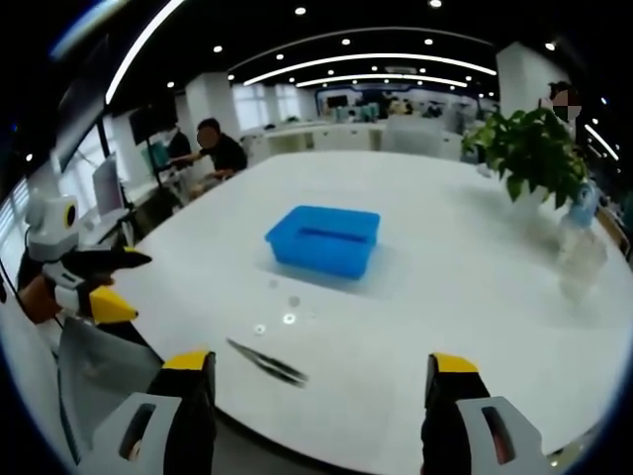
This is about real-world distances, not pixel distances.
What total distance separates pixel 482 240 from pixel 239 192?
2.514 ft

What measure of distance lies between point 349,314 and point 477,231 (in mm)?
354

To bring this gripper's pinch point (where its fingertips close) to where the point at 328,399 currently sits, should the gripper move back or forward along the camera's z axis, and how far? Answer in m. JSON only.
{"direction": "forward", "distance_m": 0.055}

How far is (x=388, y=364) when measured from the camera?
0.665 feet

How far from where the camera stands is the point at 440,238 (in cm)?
36.6

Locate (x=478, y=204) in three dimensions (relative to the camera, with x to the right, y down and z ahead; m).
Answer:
(0.458, -0.136, 0.467)

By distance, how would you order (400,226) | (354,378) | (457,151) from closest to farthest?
(354,378), (400,226), (457,151)

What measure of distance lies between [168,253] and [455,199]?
2.642 feet

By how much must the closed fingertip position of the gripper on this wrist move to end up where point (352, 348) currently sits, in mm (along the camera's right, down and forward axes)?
(35, 53, 101)

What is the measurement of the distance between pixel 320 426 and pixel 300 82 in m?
6.544

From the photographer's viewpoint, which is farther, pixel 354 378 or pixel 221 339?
pixel 221 339

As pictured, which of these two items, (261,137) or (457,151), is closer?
(457,151)

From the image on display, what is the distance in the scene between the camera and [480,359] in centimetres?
17.4

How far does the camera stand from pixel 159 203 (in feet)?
6.659

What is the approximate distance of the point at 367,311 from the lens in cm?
26.6

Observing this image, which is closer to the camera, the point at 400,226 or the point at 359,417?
the point at 359,417

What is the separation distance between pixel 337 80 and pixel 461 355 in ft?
21.130

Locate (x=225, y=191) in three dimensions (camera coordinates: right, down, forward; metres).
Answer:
(-0.385, -0.244, 0.769)

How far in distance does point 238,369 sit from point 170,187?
2170 mm

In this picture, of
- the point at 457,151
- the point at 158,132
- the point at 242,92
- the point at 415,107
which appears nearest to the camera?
the point at 158,132

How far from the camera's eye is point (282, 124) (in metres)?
4.784

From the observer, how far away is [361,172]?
28.36 inches

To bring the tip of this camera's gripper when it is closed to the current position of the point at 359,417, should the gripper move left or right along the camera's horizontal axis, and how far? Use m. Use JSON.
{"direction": "right", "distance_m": 0.036}

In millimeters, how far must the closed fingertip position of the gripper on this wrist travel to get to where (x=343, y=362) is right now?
112

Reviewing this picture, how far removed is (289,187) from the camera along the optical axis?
2.210 feet

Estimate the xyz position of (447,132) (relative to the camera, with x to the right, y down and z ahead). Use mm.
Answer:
(1756, -1636, 2131)

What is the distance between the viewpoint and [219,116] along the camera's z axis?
103.55 inches
